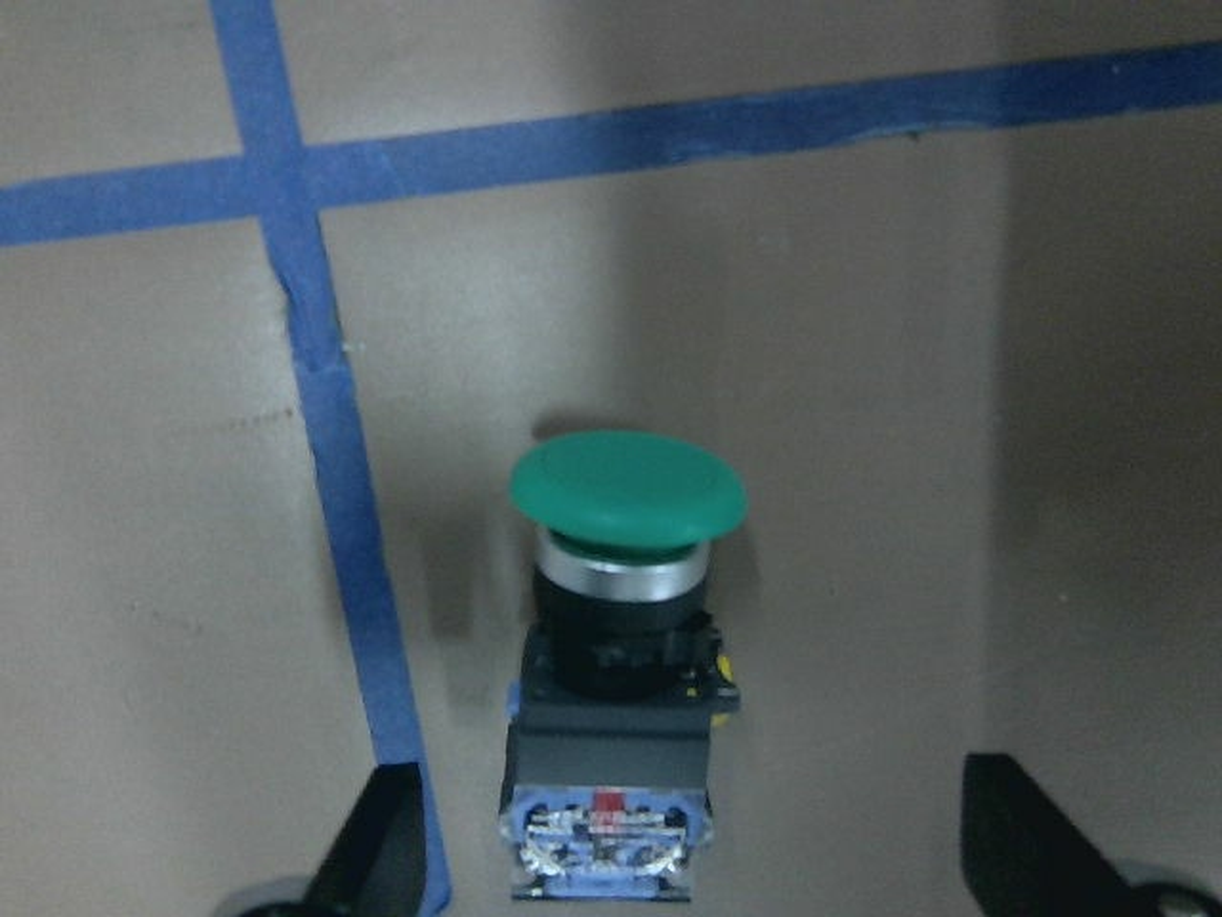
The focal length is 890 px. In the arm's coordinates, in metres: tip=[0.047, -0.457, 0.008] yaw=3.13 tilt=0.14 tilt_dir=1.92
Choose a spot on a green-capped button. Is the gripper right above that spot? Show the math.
Green-capped button: at (617, 488)
Where the gripper would land: (685, 779)
Offset right in the picture ≈ -0.012 m
Offset up in the picture ≈ 0.057 m
Picture right, in the arm's axes = (cos(yaw), sin(yaw)) = (cos(3.13), sin(3.13)) = (-1.000, 0.012)
Picture up, in the arm's axes = (-sin(yaw), cos(yaw)) = (-0.012, -1.000)
Move = offset right × picture right + offset up × picture up = -0.012 × (-1.000, 0.012) + 0.057 × (-0.012, -1.000) = (0.011, -0.057) m
Target = tip + move = (0.047, -0.457) + (0.011, -0.057) = (0.058, -0.514) m
Length of the move = √(0.011² + (-0.057)²) = 0.058 m
Lined up (within 0.02 m)? 0.058 ≥ 0.02, so no
